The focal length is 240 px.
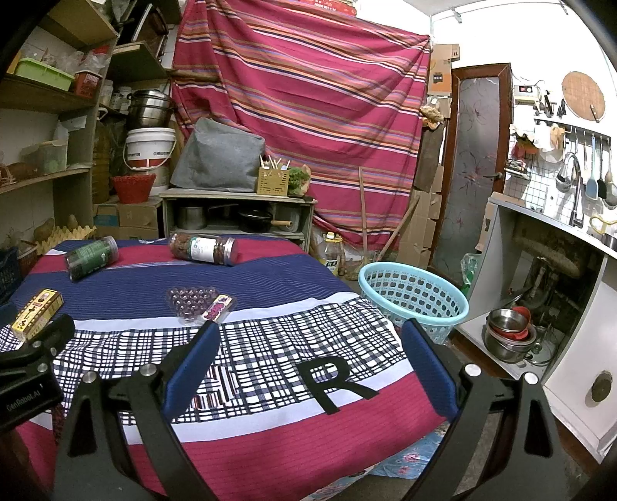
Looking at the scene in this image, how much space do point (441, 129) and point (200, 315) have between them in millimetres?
2124

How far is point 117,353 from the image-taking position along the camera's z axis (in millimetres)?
200

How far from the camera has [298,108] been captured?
1315mm

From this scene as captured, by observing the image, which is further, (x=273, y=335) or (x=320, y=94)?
(x=320, y=94)

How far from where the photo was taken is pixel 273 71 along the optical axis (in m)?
1.141

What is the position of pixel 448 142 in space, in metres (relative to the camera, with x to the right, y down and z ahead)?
(1.143, -0.917, 1.562)

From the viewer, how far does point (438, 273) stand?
1.782 m

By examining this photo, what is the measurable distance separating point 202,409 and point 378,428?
17.2cm

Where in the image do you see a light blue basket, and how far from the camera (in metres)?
(415, 297), 0.566 metres

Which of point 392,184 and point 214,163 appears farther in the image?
point 392,184

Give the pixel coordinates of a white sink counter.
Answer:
(559, 269)

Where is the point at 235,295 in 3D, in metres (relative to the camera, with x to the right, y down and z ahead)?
(-0.123, 0.069, 0.379)

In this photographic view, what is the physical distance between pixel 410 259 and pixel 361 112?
128.0 centimetres

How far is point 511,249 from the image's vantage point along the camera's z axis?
0.927 m

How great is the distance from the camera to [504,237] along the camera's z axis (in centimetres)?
85.8

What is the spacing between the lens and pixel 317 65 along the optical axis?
3.905 ft

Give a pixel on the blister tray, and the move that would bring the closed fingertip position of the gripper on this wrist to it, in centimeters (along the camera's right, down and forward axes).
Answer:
(199, 305), offset (-16.5, 4.0, 19.2)

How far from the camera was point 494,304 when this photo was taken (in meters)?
1.071

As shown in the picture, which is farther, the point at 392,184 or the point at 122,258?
the point at 392,184

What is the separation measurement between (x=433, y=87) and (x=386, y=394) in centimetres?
230.5
